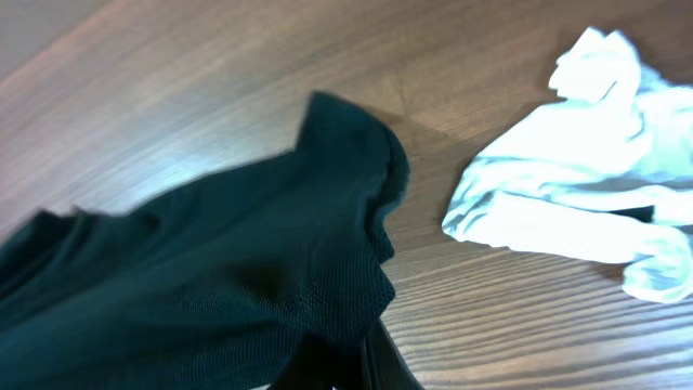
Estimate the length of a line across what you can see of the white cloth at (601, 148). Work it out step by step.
True size ≈ 19.6 cm
Endpoints: (567, 256), (634, 47)
Apparent size = sqrt((634 - 567)^2 + (256 - 47)^2) = 219 px
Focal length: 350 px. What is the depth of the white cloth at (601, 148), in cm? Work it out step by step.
Depth = focal length * true size / apparent size = 350 * 19.6 / 219 = 31.3 cm
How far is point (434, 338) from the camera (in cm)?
37.6
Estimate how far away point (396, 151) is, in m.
0.38
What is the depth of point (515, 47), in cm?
35.2
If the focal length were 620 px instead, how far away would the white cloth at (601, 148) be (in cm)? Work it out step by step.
Depth = focal length * true size / apparent size = 620 * 19.6 / 219 = 55.5 cm
